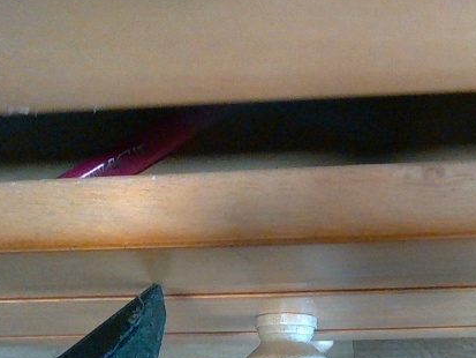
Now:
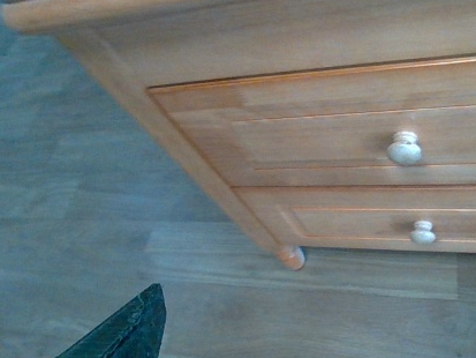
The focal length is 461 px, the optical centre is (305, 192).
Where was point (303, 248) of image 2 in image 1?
hidden
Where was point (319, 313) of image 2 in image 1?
out of view
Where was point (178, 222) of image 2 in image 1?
out of view
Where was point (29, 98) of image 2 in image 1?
out of view
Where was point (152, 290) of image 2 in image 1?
on the gripper
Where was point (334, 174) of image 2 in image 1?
hidden
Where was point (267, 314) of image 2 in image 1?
out of view
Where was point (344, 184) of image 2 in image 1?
hidden
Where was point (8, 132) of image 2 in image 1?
out of view
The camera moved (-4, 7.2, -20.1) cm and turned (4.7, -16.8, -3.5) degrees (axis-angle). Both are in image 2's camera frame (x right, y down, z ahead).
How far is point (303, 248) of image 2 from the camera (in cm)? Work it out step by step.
Match in image 1: hidden, so can't triangulate
Depth by eye ≈ 69.8 cm
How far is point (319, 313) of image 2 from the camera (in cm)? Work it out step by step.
Match in image 1: out of view, so can't triangulate
Depth by eye ≈ 64.1 cm
